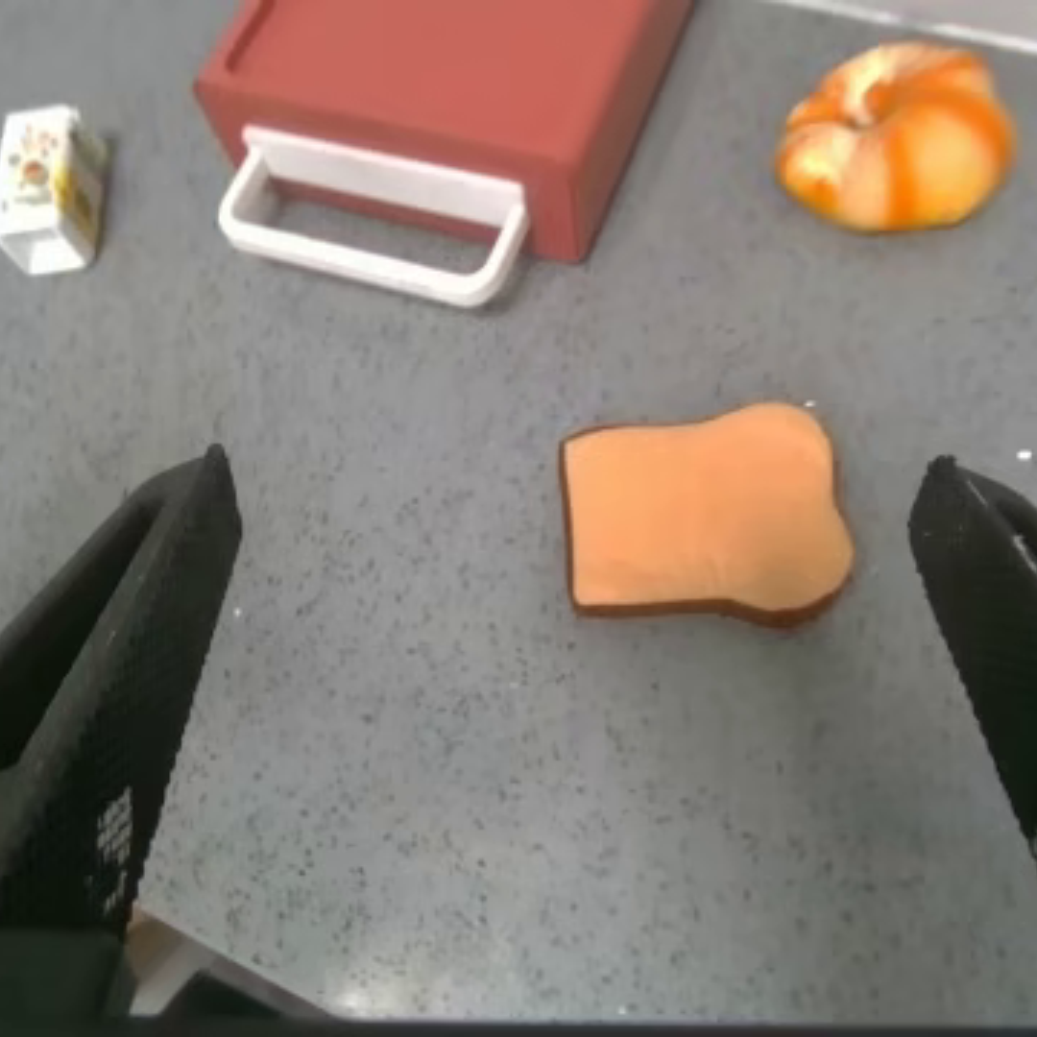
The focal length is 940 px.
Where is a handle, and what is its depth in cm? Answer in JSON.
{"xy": [416, 185], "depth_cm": 44.8}
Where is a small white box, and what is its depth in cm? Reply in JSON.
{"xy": [53, 156], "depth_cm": 49.3}
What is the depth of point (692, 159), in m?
0.490
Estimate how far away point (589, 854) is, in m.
0.373
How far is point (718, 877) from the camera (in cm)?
36.3
